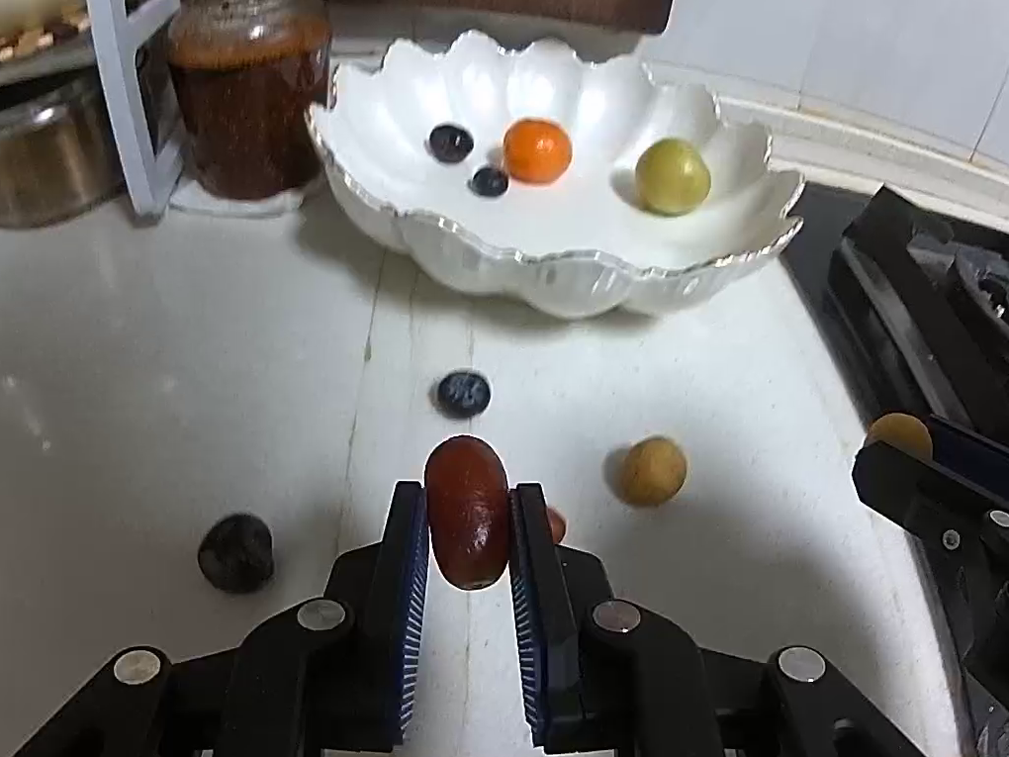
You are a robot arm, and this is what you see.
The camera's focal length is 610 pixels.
Operator: If someone pokes the left side of the jar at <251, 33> from the camera's perspective, does it slide closer or farther with respect to the orange fruit at <536, 148>?
Robot: closer
Operator: If a wiper moved rightward across the whole photo, which would it pass later, the jar or the tan round fruit at <652, 475>?
Robot: the tan round fruit
Operator: With the camera turning leftward, would whatever is at the centre of the current view leave the shot earlier or later than the dark berry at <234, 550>?
Robot: earlier
Operator: Would the dark berry need a longer hook than the jar to pull it in to the camera?
Robot: no
Operator: In the horizontal range covered by the dark berry and the green fruit at <674, 180>, is the dark berry at the right or left end?
Robot: left
